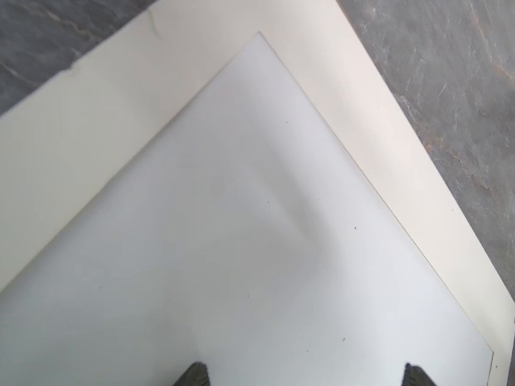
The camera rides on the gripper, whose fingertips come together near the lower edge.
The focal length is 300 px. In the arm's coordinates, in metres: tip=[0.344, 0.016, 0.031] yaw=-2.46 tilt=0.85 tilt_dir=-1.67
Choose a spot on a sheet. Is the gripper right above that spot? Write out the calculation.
Sheet: pixel (234, 241)
Spot straight below the gripper: (261, 357)
Gap right in the image ≈ -0.011 m
Gap up in the image ≈ 0.040 m
Image right, in the arm's axes = (cos(yaw), sin(yaw)) = (cos(-2.46), sin(-2.46)) = (-0.777, -0.630)
Image up, in the arm's axes = (-sin(yaw), cos(yaw)) = (0.630, -0.777)
Move = gap right · image right + gap up · image up = -0.011 · (-0.777, -0.630) + 0.040 · (0.630, -0.777) = (0.034, -0.024) m
Goal = tip + move = (0.344, 0.016) + (0.034, -0.024) = (0.378, -0.008) m
Length of the move = √(0.034² + (-0.024)²) = 0.042 m
Lined up (within 0.02 m)? 0.042 ≥ 0.02, so no
